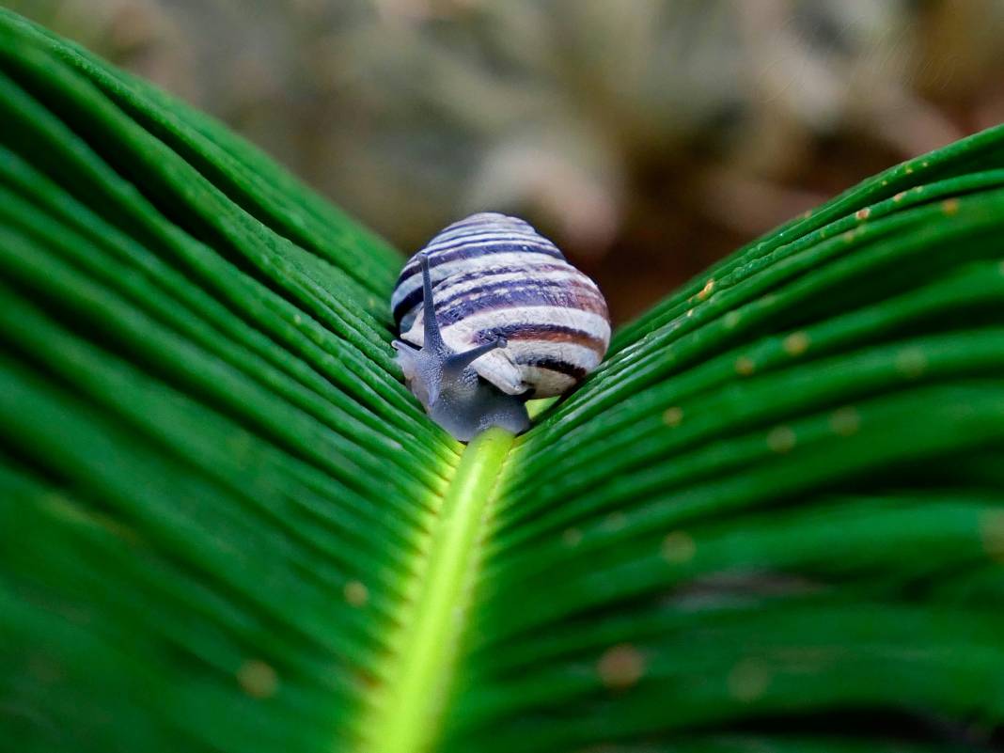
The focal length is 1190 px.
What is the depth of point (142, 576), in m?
0.058
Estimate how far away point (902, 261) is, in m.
0.067
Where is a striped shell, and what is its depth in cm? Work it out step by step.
Position in the image: (507, 305)
Endpoints: (416, 253), (602, 357)
Span in pixels = sqrt((602 - 416)**2 + (357 - 253)**2) = 213 px
Actual span ~ 1.7 cm
Depth = focal length * actual span / span in pixels = 1190 * 1.7 / 213 = 9.5 cm
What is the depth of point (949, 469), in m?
0.060
